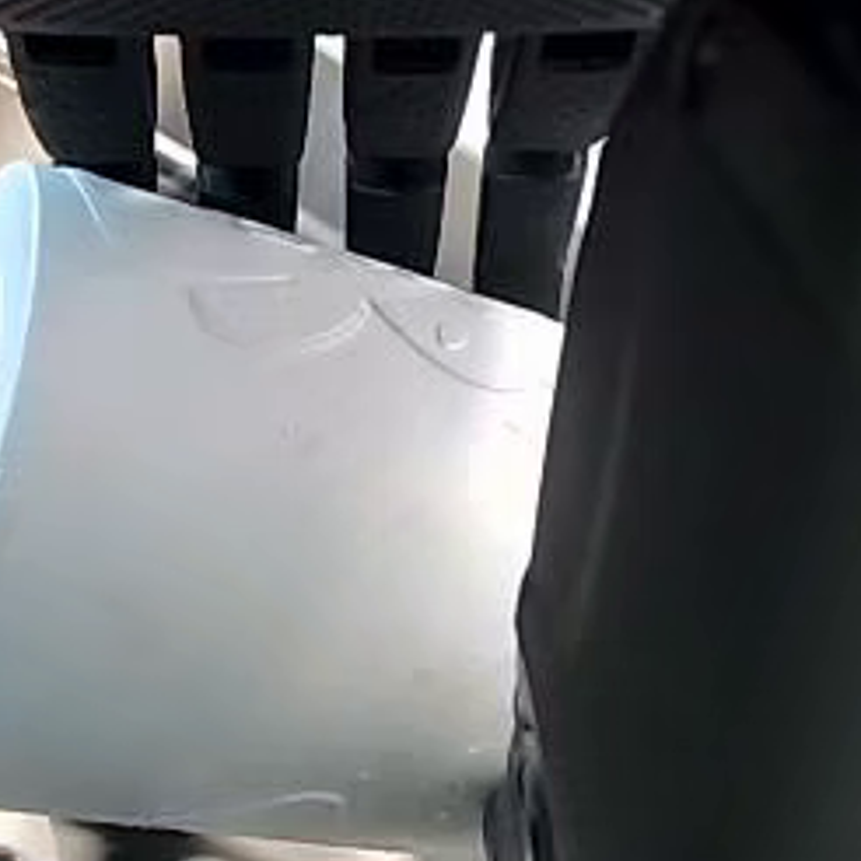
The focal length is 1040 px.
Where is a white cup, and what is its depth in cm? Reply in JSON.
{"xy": [194, 547], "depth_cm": 8.4}
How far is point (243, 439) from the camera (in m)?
0.087
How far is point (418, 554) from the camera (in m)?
0.090
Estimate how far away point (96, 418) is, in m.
0.084
